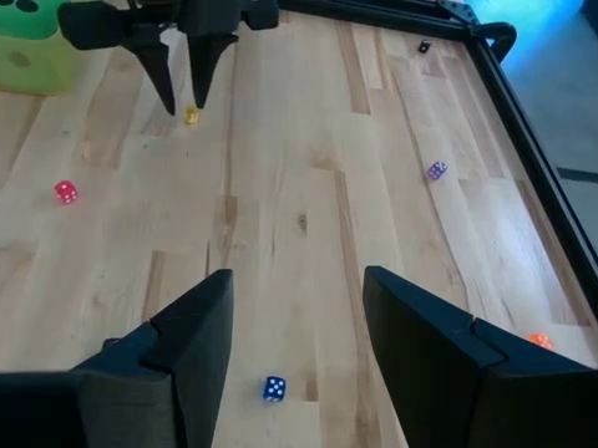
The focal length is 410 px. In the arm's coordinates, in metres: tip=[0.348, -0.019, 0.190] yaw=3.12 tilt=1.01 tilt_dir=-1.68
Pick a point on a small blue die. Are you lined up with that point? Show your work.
Small blue die: at (274, 391)
Where the gripper would land, going straight down: (242, 428)
Error right in the picture ≈ 0.020 m
Error up in the picture ≈ 0.021 m
Picture right, in the arm's axes = (cos(yaw), sin(yaw)) = (cos(3.12), sin(3.12)) = (-1.000, 0.022)
Picture up, in the arm's axes = (-sin(yaw), cos(yaw)) = (-0.022, -1.000)
Move = error right × picture right + error up × picture up = 0.020 × (-1.000, 0.022) + 0.021 × (-0.022, -1.000) = (-0.020, -0.021) m
Goal = tip + move = (0.348, -0.019) + (-0.020, -0.021) = (0.328, -0.040) m
Distance to move = √((-0.020)² + (-0.021)²) = 0.029 m
Lined up (within 0.02 m)? 0.029 ≥ 0.02, so no
